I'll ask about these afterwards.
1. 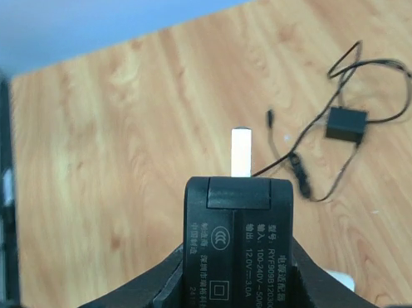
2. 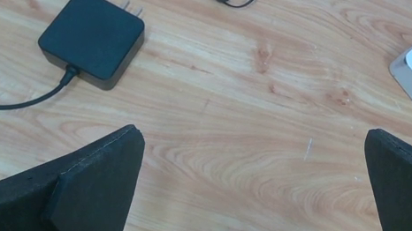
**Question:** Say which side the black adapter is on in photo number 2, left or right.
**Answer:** left

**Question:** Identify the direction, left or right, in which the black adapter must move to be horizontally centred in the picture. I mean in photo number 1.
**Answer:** left

